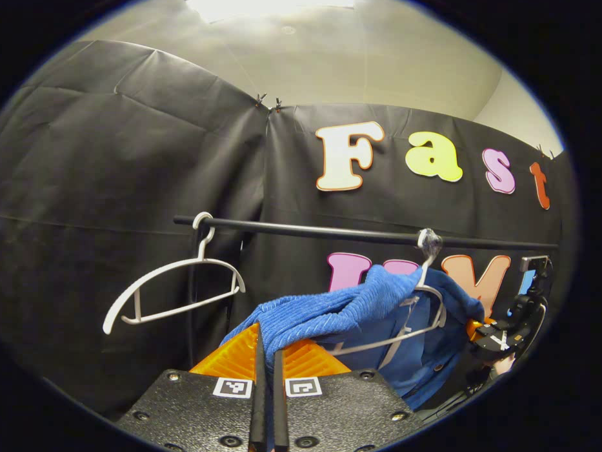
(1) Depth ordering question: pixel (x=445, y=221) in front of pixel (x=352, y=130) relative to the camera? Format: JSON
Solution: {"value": true}
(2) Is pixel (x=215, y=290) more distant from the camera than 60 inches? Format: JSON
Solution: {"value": false}
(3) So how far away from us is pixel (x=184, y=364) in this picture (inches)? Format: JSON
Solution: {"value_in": 17.9}
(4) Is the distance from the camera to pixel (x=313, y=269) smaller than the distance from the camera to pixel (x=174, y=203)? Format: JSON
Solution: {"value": false}
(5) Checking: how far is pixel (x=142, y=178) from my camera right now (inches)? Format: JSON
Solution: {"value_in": 14.6}
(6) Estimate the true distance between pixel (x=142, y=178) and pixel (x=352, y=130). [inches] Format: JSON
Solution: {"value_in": 28.9}
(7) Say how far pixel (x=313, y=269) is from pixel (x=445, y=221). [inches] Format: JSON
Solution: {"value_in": 19.1}
